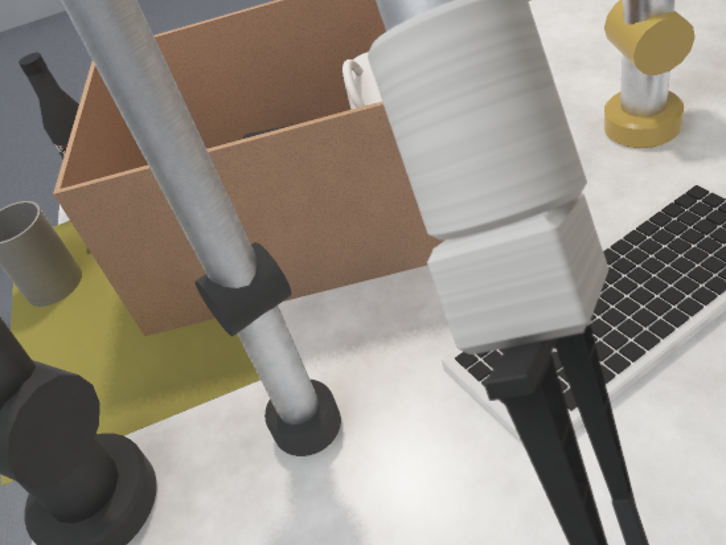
**How far is it from the mug near (31, 253) over to the point at (93, 343), in centimeters? Tell me briefly.**
Close to 13.5 cm.

**Taking depth into account, what's the distance between the point at (585, 28) and the point at (243, 400), in centimeters? Tell me briefly.**
That's roughly 76.9 cm.

**For this image, determine the depth of the mug near (31, 253). Use centimeters. Tell me briefly.**
Looks like 85.1 cm.

**What distance is there between the point at (169, 319) and the point at (692, 125), in centimeters? Tell me briefly.**
Best guess: 66.9 cm.

**depth of the point at (558, 60)
Use centimeters. Tell me briefly.**
Around 105.3 cm.

